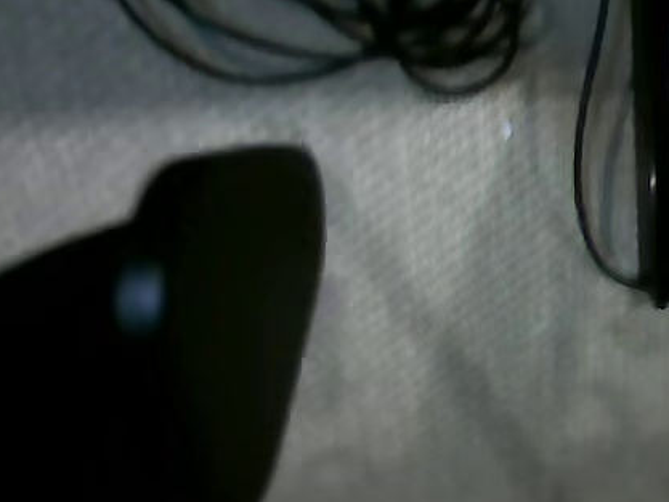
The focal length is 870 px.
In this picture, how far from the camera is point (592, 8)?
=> Approximately 73.8 cm.
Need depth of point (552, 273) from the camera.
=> Approximately 83.4 cm.
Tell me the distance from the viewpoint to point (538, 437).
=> Approximately 90.8 cm.
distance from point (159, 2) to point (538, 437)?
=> Approximately 52.9 cm.
